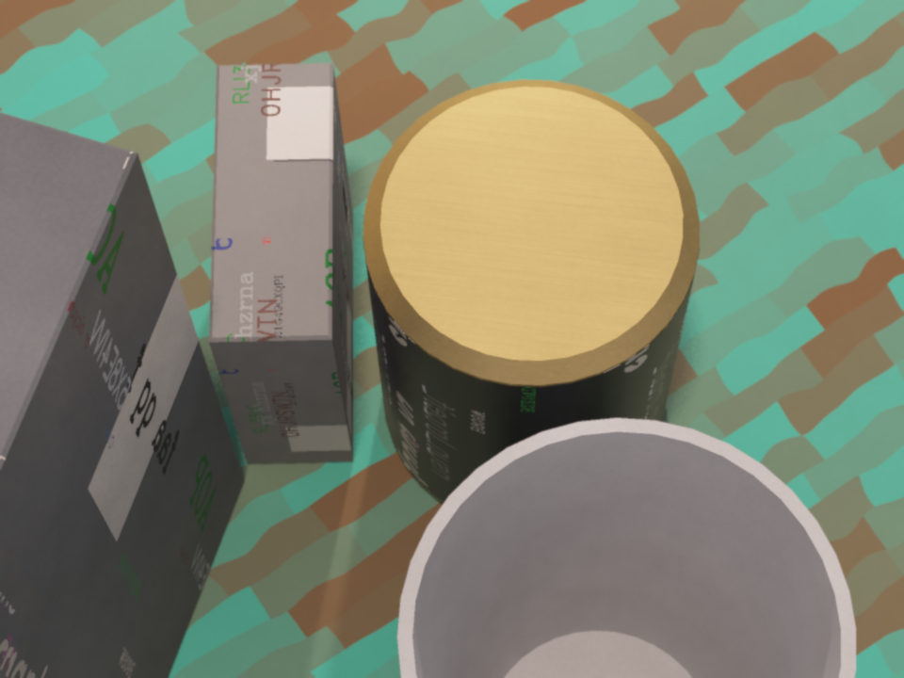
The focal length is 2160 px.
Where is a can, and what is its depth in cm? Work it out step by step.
Position in the image: (524, 272)
Edge pixels: (371, 304), (696, 264)
Apparent size = sqrt((696 - 371)^2 + (304 - 264)^2) = 327 px
Real size: about 7.2 cm
Depth = focal length * real size / apparent size = 2160 * 7.2 / 327 = 47.6 cm
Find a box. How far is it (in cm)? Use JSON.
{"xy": [282, 263], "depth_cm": 49.4}
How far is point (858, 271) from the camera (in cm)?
58.5
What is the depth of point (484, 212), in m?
0.472
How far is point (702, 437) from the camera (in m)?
0.447
